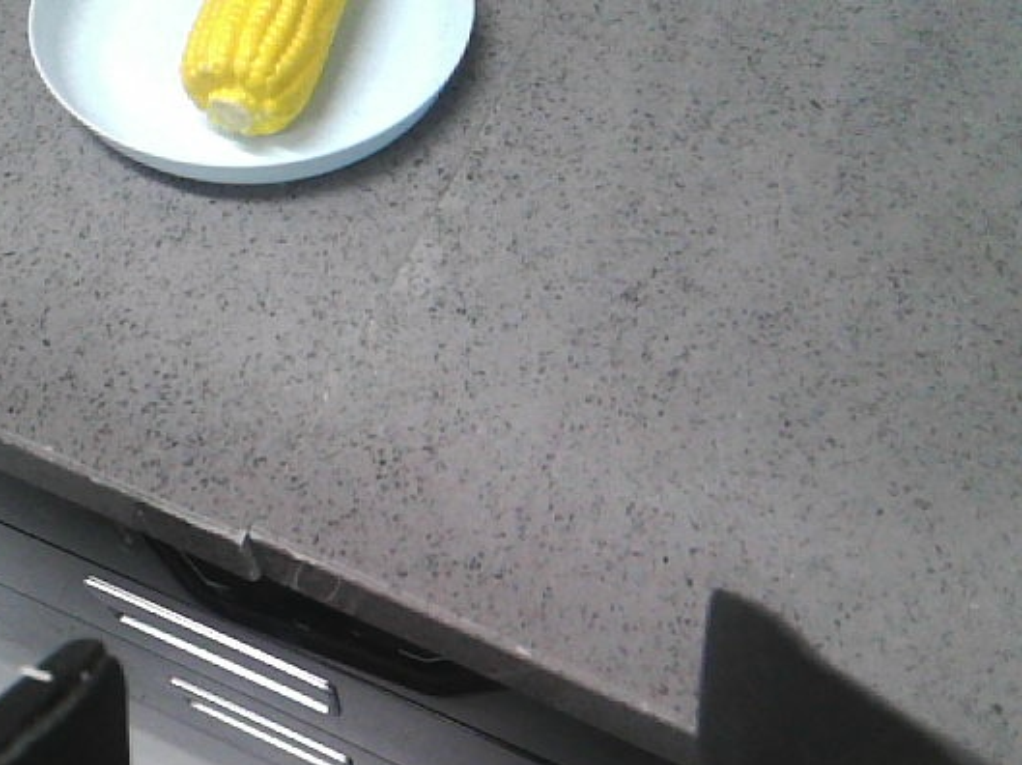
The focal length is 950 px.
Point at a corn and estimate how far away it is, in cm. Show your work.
Pixel: (255, 53)
Edge pixels: (182, 67), (323, 67)
Apparent span = 323 − 182 = 141 px
True span ≈ 5.4 cm
Depth = focal length × true span / apparent span = 950 × 5.4 / 141 = 36.4 cm
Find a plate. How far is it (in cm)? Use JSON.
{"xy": [105, 53], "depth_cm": 40.7}
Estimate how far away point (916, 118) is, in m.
0.400
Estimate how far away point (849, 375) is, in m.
0.340
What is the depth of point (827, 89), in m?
0.407
